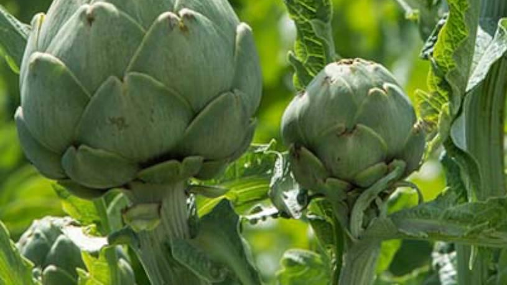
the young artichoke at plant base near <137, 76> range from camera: 95.9cm
